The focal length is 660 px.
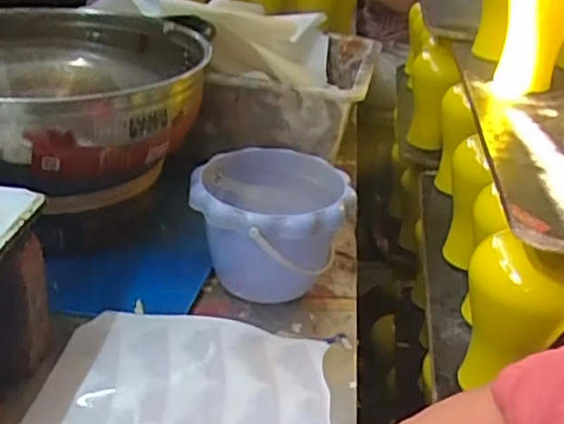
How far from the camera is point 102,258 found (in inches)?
27.47

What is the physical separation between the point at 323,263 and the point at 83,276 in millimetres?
245

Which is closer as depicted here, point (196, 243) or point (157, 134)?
point (157, 134)

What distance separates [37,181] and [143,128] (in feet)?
0.354

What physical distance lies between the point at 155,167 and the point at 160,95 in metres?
0.091

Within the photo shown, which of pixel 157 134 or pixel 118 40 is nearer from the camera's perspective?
pixel 157 134

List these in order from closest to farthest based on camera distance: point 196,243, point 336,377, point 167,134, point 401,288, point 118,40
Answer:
point 336,377 → point 167,134 → point 196,243 → point 118,40 → point 401,288

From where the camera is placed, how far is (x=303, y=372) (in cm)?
57.7

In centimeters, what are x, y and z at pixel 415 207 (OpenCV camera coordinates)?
(28.9, -1.1, 143.5)

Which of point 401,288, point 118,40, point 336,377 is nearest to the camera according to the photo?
point 336,377

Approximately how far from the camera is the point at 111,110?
0.578m

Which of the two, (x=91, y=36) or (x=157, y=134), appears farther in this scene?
(x=91, y=36)

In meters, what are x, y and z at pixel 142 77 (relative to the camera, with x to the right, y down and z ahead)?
(-0.184, -0.176, 0.864)

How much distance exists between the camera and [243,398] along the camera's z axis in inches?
21.30

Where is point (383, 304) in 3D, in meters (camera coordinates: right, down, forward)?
(0.192, 0.174, 1.253)

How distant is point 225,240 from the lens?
1.977 ft

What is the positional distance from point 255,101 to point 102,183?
278 millimetres

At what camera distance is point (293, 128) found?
0.898 meters

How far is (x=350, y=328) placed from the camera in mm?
640

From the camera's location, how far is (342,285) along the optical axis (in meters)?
0.706

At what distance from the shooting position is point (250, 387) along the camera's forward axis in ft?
1.806

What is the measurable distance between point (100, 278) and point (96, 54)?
1.114 feet

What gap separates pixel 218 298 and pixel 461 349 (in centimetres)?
28.5
